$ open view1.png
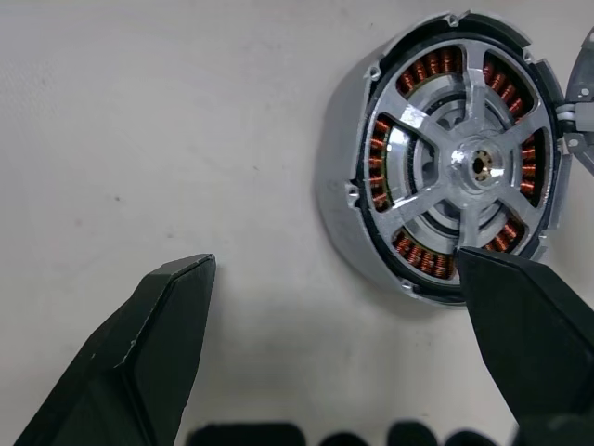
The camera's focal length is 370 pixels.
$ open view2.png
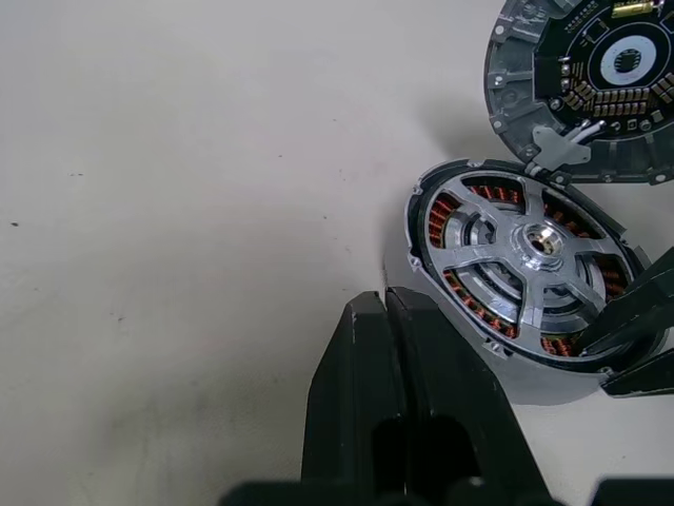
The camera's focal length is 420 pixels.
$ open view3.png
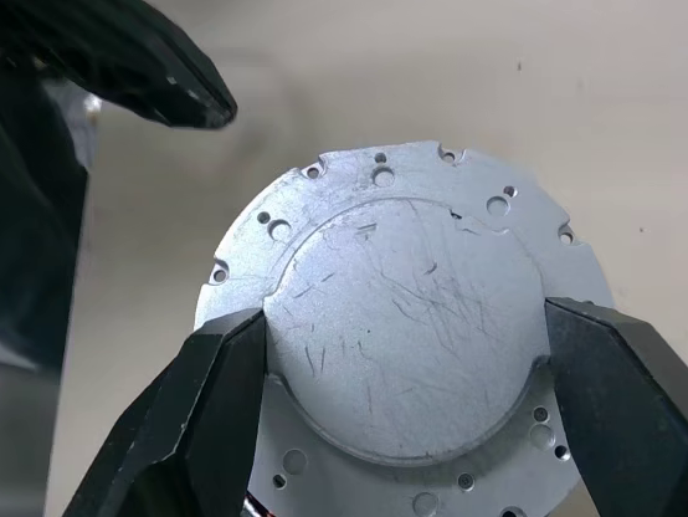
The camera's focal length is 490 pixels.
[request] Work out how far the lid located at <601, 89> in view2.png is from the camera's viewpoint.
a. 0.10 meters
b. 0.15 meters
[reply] b. 0.15 meters
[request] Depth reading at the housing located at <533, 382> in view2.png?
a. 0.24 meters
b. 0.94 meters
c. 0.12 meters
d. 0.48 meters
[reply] c. 0.12 meters
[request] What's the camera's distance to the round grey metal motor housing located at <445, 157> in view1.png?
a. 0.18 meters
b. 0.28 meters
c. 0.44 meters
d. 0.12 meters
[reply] d. 0.12 meters
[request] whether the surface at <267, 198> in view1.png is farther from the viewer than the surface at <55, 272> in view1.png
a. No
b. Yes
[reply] b. Yes
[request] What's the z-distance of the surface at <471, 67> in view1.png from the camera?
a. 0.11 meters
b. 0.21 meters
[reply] a. 0.11 meters
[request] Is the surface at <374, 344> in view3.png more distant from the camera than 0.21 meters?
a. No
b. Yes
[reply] a. No
